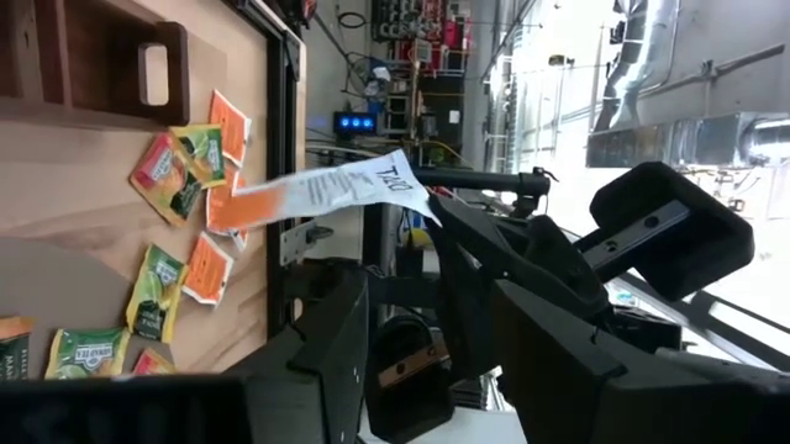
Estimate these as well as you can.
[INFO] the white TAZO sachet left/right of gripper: left
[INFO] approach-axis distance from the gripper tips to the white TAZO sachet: 49 millimeters
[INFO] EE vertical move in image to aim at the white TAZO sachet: up
